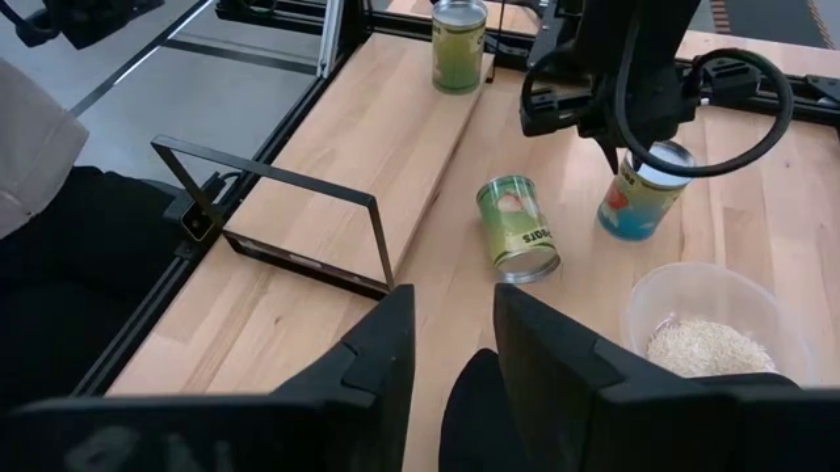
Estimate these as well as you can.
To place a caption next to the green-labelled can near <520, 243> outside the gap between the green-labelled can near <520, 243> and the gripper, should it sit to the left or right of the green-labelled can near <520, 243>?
right

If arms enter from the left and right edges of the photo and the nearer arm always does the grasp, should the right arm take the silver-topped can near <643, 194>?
yes

